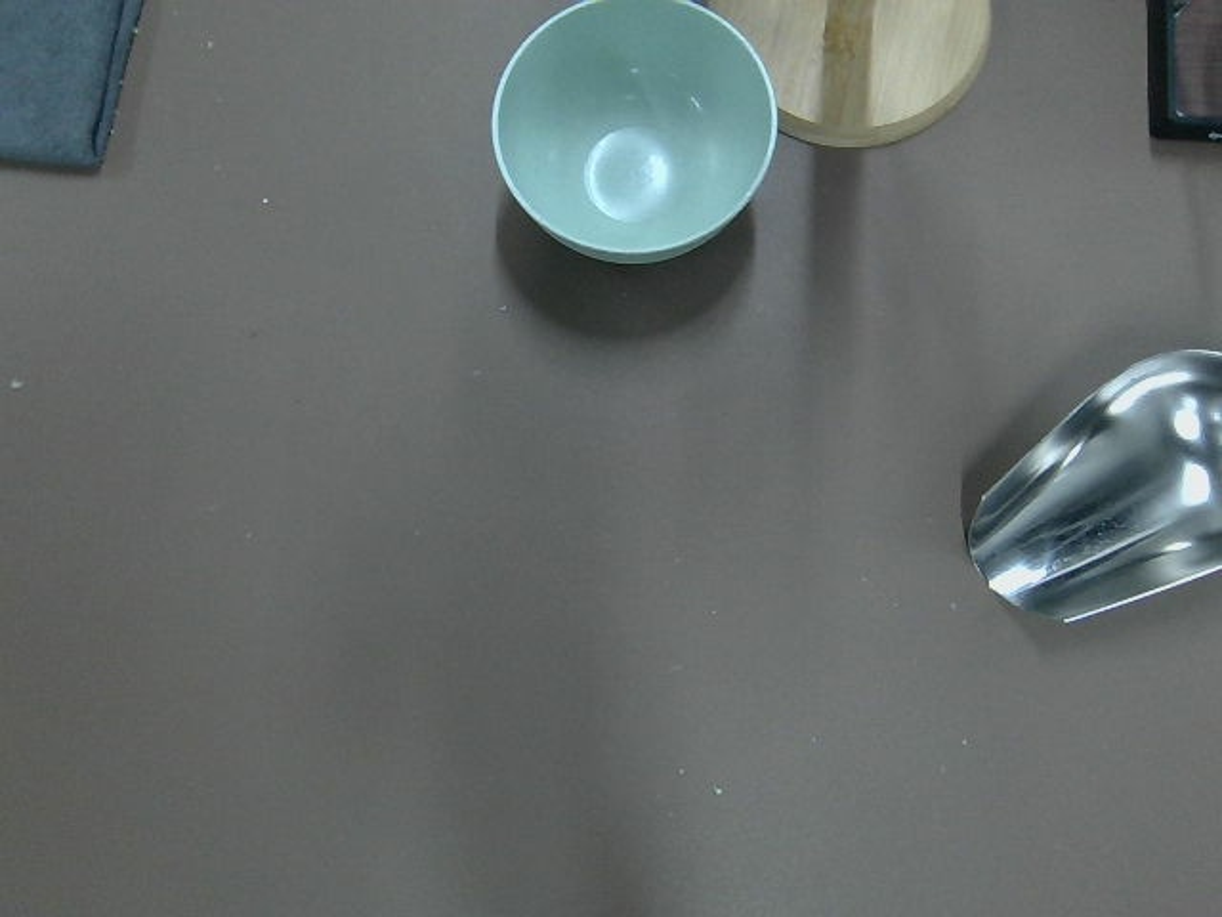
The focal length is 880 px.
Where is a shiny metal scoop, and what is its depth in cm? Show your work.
Position in the image: (1104, 516)
Edge pixels: (1079, 405), (1145, 595)
Size in the image = sqrt((1145 - 1079)**2 + (595 - 405)**2) = 201 px
Real size ~ 9.0 cm
Depth = focal length * real size / size in the image = 880 * 9.0 / 201 = 39.4 cm
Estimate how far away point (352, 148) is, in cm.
47.7
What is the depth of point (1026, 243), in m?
0.454
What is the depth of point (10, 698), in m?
0.437
